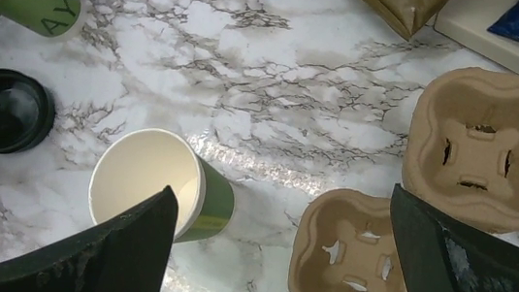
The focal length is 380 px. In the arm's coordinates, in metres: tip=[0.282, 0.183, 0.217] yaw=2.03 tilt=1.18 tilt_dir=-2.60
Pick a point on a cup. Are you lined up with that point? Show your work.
Cup: at (149, 160)
Where the gripper would land if lowered vertically: (334, 238)
Gap right in the picture ≈ -0.142 m
Gap up in the picture ≈ 0.060 m
Picture right, in the arm's axes = (cos(yaw), sin(yaw)) = (cos(2.03), sin(2.03)) = (-0.443, 0.896)
Picture up, in the arm's axes = (-sin(yaw), cos(yaw)) = (-0.896, -0.443)
Move = gap right · picture right + gap up · picture up = -0.142 · (-0.443, 0.896) + 0.060 · (-0.896, -0.443) = (0.009, -0.154) m
Target = tip + move = (0.282, 0.183) + (0.009, -0.154) = (0.291, 0.029) m
Distance to move = √(0.009² + (-0.154)²) = 0.154 m
Lined up (within 0.02 m)? 0.154 ≥ 0.02, so no
